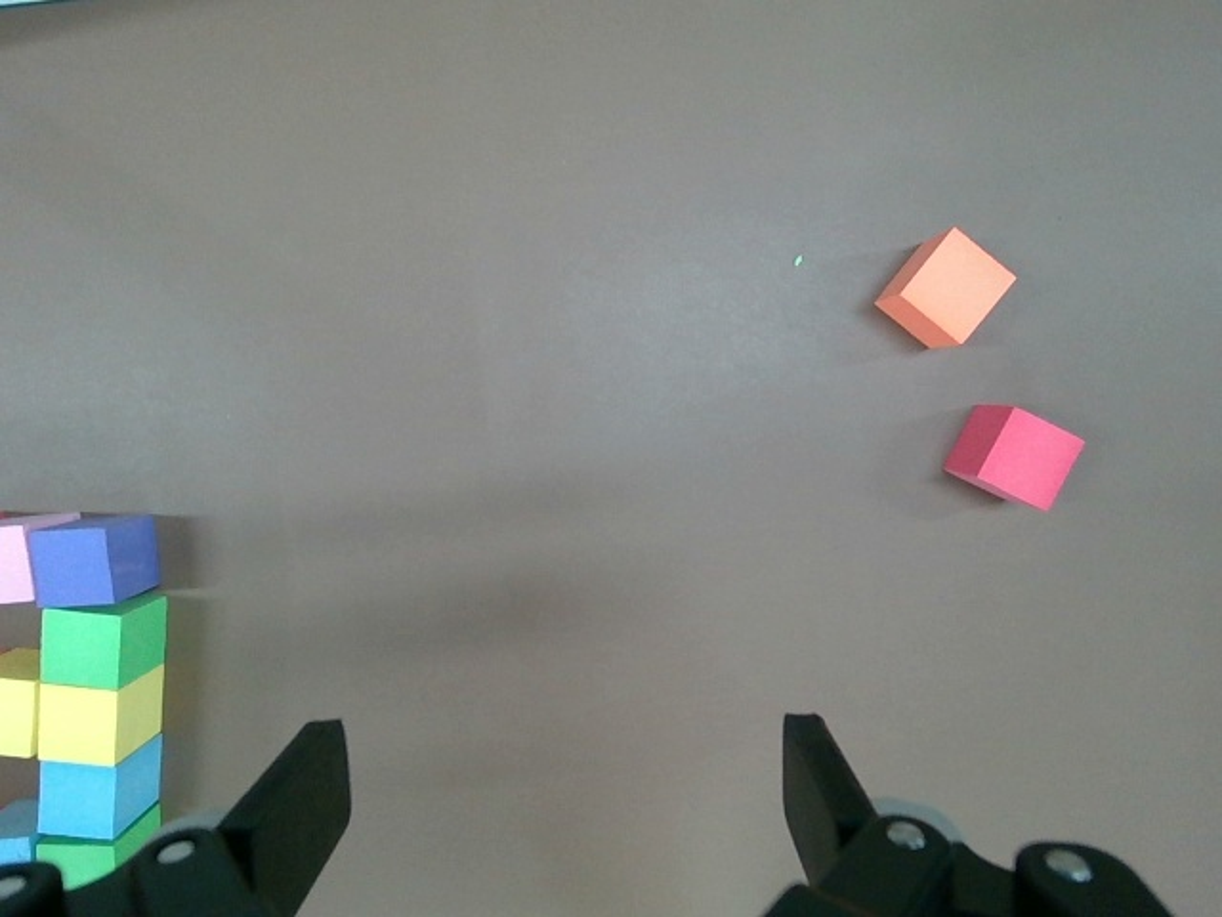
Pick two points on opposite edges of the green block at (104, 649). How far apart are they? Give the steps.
Real span: about 6.3 cm
Edges: (104, 606), (104, 688)
Span in pixels = 688 - 606 = 82 px
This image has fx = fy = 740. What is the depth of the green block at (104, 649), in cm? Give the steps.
Depth = focal length * real span / span in pixels = 740 * 6.3 / 82 = 56.9 cm
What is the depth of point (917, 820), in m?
0.107
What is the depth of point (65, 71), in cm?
57.9
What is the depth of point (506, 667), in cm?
62.6
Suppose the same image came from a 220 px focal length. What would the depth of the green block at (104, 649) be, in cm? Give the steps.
Depth = focal length * real span / span in pixels = 220 * 6.3 / 82 = 16.9 cm
